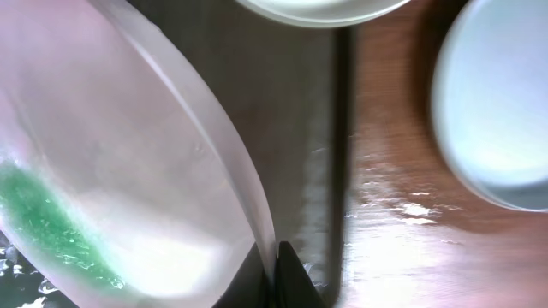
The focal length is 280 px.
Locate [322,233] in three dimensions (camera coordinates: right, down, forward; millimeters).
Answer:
(40, 64, 221)

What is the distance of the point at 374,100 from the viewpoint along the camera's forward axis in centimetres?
21.1

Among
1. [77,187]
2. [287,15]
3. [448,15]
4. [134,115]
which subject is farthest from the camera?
[448,15]

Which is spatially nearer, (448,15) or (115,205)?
(115,205)

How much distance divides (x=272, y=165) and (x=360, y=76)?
0.094m

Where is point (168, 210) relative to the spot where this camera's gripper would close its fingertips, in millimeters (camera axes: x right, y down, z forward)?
(-50, -7, 39)

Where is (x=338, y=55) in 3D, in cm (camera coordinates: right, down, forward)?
(5.0, -7.2, 20.5)

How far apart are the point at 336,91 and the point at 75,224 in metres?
0.187

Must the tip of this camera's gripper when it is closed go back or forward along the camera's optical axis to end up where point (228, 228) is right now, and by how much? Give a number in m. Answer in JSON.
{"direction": "forward", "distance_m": 0.028}

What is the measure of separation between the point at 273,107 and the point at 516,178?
20.9cm

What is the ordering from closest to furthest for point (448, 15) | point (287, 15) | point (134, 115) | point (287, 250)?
point (287, 250) < point (134, 115) < point (287, 15) < point (448, 15)

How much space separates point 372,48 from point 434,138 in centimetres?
8.7

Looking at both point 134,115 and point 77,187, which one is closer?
point 134,115

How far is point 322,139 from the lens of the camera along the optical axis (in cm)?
21.2

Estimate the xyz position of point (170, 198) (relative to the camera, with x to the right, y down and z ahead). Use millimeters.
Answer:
(-48, 22, 132)

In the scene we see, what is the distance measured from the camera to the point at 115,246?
0.149m

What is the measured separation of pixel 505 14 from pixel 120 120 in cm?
27.4

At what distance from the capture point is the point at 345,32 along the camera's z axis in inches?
8.01

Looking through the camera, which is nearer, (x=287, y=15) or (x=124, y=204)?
(x=124, y=204)

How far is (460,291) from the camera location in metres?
0.238

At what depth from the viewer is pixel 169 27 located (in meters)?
0.194

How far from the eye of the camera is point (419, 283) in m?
0.234

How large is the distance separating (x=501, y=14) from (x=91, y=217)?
31.0 cm

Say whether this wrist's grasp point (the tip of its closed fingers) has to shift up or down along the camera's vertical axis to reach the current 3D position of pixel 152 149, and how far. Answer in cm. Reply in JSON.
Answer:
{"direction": "up", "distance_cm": 3.7}

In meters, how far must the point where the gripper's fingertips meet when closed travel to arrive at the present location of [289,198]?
0.121

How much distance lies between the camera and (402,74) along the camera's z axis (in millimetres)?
210

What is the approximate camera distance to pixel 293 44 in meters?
0.201
